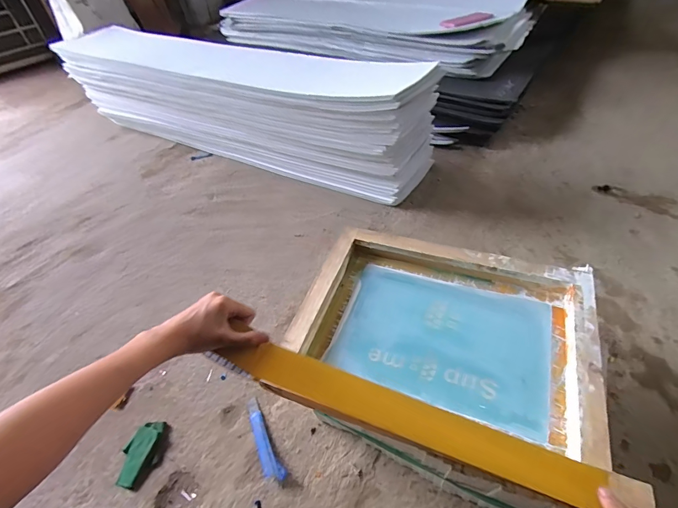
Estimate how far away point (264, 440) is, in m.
0.660
